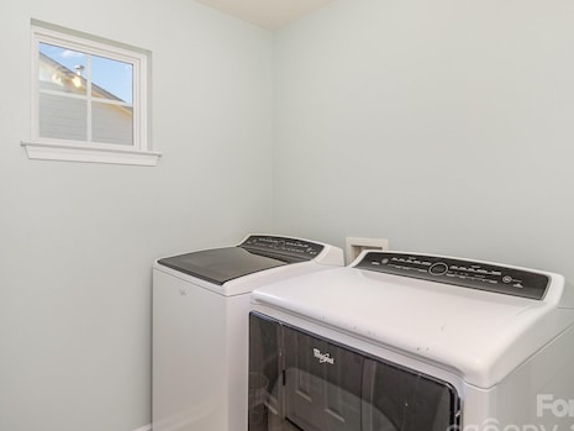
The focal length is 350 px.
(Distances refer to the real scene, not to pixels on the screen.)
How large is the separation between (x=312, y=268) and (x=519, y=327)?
0.88 m

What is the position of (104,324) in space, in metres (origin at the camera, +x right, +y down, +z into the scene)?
(-0.91, 0.54, 1.71)

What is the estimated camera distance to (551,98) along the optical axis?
130 centimetres

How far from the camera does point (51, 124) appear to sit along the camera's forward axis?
1587mm

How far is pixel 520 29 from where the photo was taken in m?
1.35

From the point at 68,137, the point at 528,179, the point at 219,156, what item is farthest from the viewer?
the point at 219,156

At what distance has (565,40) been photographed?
1.26 meters

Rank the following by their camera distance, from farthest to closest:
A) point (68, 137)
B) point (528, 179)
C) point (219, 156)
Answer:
1. point (219, 156)
2. point (68, 137)
3. point (528, 179)

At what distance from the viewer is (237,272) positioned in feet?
4.74

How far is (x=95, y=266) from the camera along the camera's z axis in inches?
65.4

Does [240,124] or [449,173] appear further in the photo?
[240,124]

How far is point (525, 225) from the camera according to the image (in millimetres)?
1381

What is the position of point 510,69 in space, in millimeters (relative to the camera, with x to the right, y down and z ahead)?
(861, -566, 1384)

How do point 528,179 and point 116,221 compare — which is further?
point 116,221

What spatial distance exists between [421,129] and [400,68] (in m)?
0.33

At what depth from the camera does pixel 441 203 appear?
1.60 meters

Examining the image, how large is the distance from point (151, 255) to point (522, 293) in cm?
161

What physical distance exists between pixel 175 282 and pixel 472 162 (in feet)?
4.58

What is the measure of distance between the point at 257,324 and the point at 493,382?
724 mm

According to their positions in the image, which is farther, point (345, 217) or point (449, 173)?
point (345, 217)

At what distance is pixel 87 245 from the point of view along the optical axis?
1.63m

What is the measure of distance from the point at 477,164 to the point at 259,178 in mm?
1287

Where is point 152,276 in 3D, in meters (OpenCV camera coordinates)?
(-0.72, 0.32, 1.83)
